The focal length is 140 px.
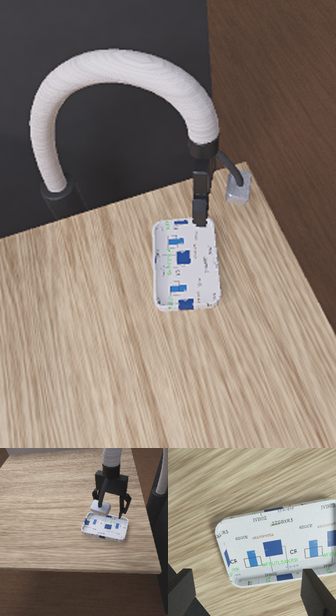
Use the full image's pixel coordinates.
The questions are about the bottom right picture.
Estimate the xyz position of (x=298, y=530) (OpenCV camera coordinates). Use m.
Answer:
(0.085, -0.002, 0.242)

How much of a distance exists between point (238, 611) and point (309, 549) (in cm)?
21.8

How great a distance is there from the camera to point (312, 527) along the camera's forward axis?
0.238 metres

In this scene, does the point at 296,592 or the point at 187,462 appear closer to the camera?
the point at 187,462

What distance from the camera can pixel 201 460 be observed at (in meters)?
0.219

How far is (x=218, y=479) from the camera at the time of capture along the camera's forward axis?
22.6 centimetres

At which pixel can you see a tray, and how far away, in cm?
(284, 542), 25.2 cm

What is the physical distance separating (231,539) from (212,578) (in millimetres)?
101

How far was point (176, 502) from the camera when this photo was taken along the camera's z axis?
9.61 inches

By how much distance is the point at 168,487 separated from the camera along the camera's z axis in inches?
9.33

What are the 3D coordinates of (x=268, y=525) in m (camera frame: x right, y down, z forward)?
(0.029, -0.012, 0.243)

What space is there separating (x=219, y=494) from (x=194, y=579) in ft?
0.610

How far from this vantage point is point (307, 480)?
0.708 ft

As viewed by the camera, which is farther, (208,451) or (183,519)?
(183,519)

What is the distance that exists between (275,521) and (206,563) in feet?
0.528

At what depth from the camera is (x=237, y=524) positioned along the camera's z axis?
0.808 feet

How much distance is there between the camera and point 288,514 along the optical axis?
0.766ft

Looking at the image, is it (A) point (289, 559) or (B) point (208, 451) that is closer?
(B) point (208, 451)
